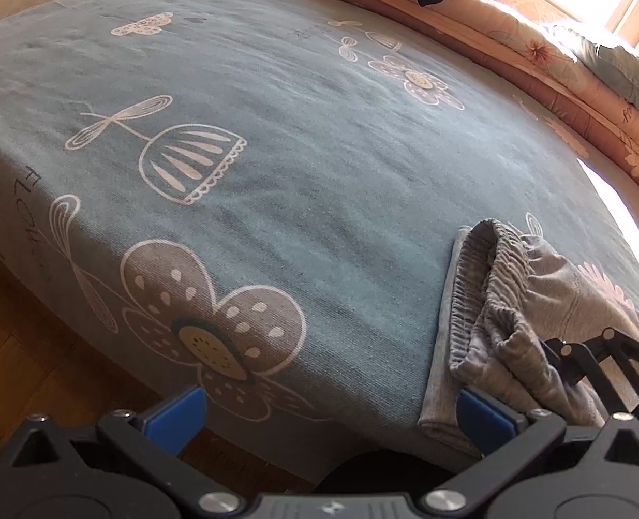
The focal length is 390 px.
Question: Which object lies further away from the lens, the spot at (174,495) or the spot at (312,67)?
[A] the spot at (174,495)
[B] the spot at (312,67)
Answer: [B]

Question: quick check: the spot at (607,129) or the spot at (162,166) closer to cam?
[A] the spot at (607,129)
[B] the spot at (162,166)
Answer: [B]

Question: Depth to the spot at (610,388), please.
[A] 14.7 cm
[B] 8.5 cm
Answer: [A]

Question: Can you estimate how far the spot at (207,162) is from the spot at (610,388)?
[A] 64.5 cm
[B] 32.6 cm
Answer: [B]

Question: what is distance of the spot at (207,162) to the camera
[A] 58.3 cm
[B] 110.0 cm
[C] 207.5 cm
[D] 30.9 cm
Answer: [D]

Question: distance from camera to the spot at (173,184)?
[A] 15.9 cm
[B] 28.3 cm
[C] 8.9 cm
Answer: [B]

